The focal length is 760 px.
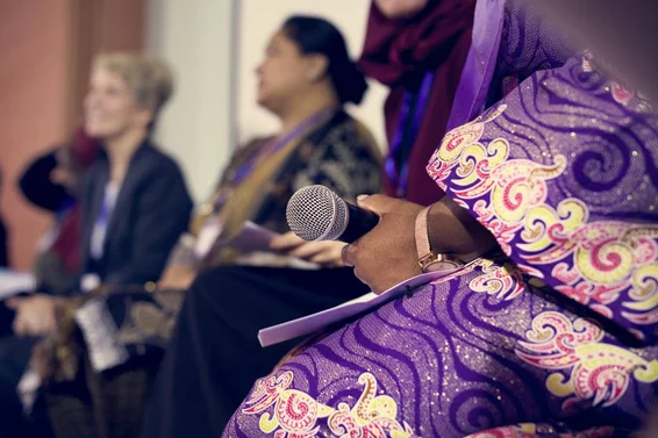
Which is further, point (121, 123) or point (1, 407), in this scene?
point (121, 123)

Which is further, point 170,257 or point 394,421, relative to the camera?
point 170,257

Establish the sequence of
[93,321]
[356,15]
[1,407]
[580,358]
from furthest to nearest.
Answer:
[356,15], [1,407], [93,321], [580,358]

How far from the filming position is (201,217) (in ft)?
5.91

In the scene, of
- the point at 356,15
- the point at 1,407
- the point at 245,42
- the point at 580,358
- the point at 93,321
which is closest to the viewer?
the point at 580,358

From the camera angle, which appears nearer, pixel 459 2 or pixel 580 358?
pixel 580 358

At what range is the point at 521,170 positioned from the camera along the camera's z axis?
24.6 inches

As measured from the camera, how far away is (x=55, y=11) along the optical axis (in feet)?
10.8

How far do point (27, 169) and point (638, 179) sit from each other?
97.3 inches

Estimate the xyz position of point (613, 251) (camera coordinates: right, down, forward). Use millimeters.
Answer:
(221, 25, 594)

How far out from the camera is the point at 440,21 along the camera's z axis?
3.49ft

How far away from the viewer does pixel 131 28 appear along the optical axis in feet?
10.8

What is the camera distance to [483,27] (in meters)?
0.79

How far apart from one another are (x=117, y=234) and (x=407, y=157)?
44.4 inches

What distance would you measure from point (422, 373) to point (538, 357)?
0.32ft

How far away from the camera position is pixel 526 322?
2.04 feet

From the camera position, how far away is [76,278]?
2.15 meters

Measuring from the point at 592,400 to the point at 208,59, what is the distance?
2572 millimetres

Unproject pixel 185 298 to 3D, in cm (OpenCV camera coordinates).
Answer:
(-20, 11, 109)

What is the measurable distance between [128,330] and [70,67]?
2.01 metres

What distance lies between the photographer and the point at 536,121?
0.64 meters

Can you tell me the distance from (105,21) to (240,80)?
2.65ft

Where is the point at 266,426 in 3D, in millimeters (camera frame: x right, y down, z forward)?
(-56, 187, 688)
